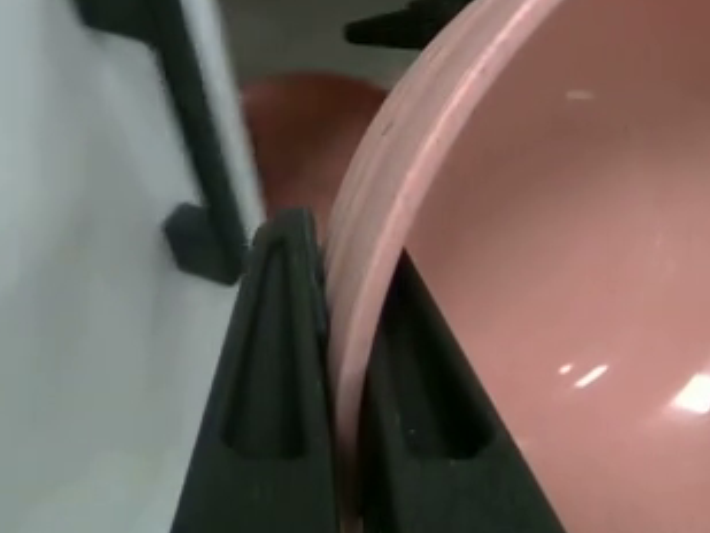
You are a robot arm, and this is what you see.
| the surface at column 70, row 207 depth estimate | 0.17 meters. |
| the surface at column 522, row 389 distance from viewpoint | 0.17 meters. |
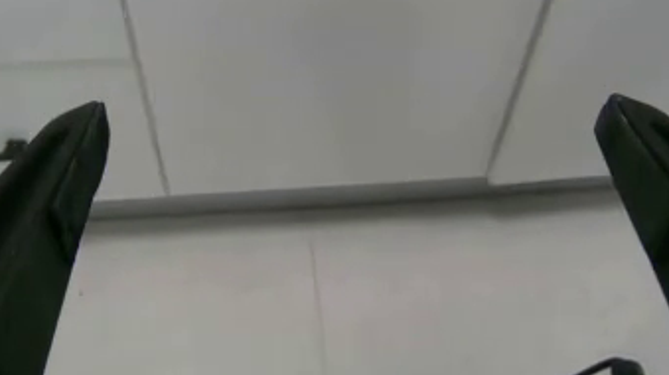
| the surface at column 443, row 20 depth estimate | 0.62 meters. |
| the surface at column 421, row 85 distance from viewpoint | 0.68 meters. |
